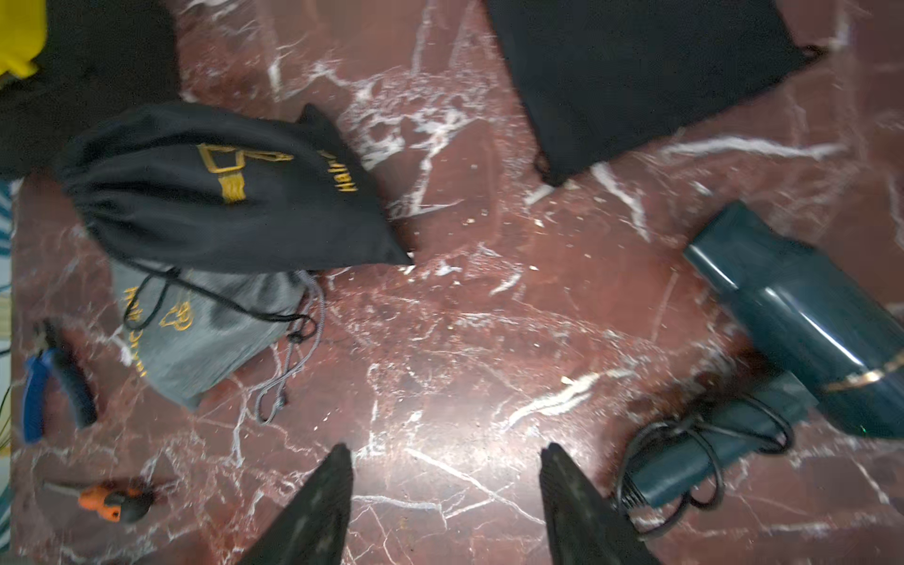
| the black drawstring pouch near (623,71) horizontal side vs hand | right |
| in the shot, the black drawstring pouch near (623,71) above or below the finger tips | above |
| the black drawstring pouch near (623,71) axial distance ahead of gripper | 27 cm |
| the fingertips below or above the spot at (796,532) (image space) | above |
